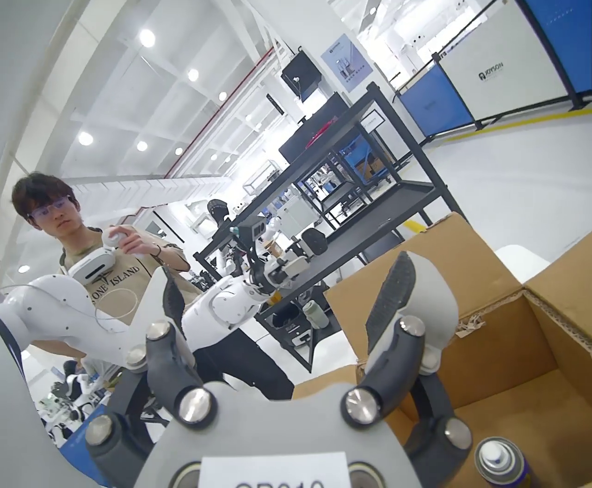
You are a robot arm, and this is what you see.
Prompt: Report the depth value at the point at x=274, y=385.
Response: That's 38.7 inches.

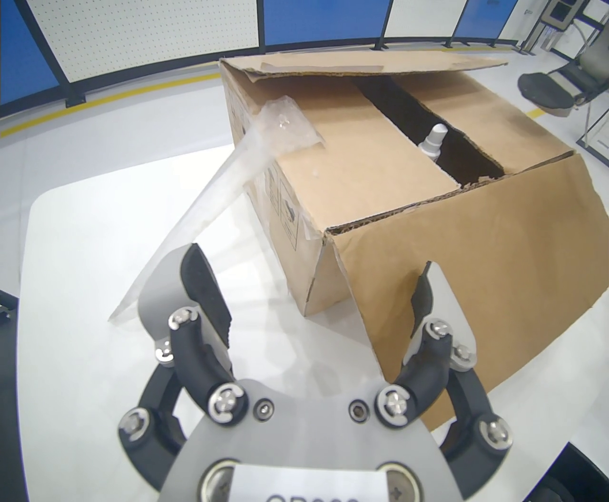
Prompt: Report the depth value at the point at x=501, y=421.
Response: That's 2.4 inches.

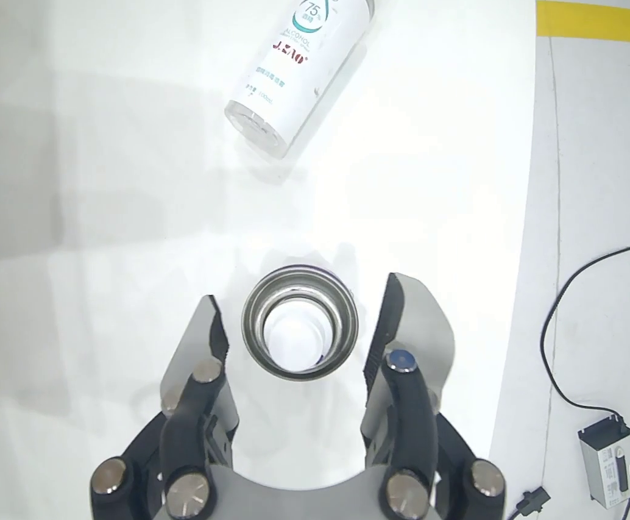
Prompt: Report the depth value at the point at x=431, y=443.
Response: That's 2.6 inches.

